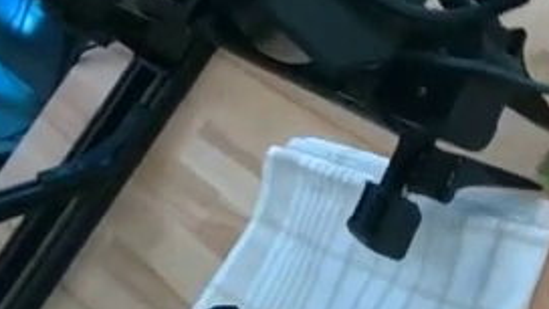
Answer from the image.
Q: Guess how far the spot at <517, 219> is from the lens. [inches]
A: The depth is 14.8 in.
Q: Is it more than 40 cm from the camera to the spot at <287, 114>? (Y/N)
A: Y
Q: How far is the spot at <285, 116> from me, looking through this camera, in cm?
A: I'd say 57.4 cm.
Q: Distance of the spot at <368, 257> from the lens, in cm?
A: The camera is 43.9 cm from the spot at <368, 257>.
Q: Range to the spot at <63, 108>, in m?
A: Roughly 0.767 m.
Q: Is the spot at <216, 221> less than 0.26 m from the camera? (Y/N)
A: N
